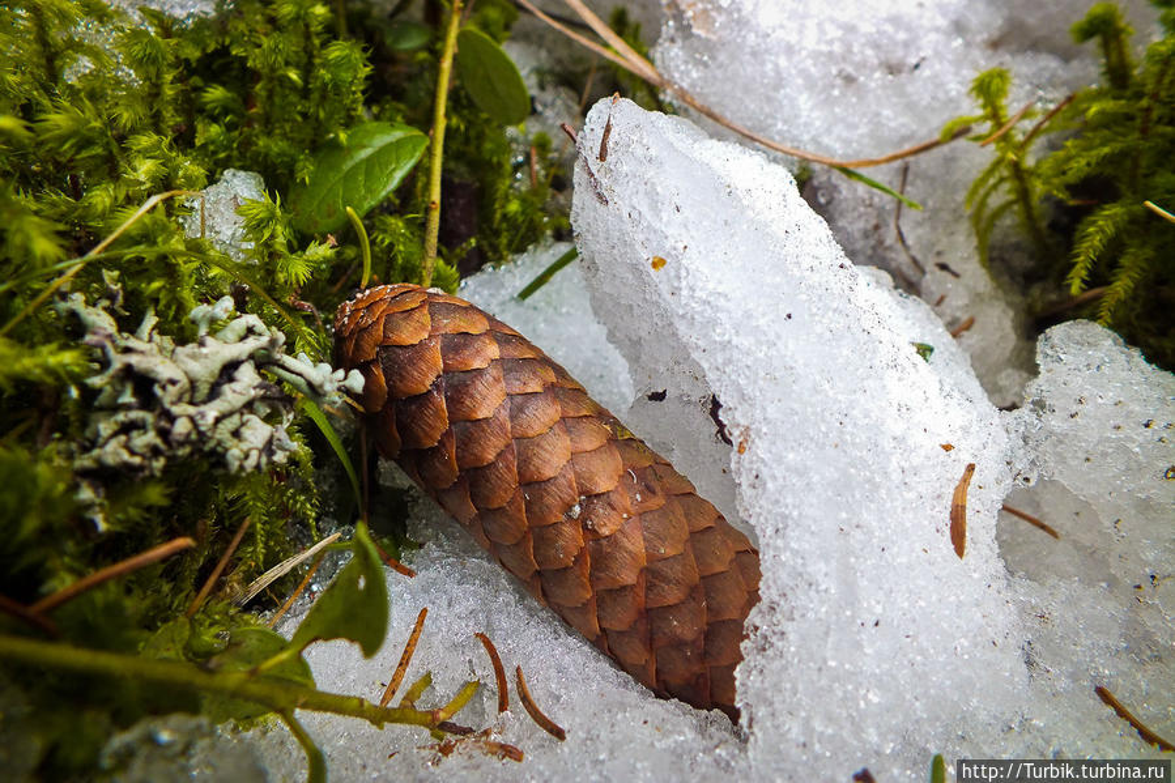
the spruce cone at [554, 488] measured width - 0.031 meters
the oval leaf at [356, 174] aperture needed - 0.016 meters
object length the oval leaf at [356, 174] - 0.031 meters
